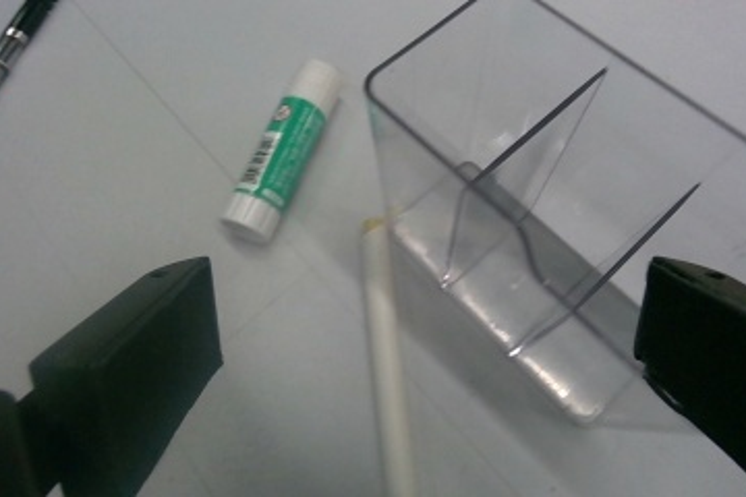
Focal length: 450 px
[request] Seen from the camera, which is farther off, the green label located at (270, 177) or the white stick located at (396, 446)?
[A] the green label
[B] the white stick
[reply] A
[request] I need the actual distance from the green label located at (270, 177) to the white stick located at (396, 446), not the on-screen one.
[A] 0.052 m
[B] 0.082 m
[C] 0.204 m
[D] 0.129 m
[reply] D
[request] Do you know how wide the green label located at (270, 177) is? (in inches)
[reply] 0.9 in
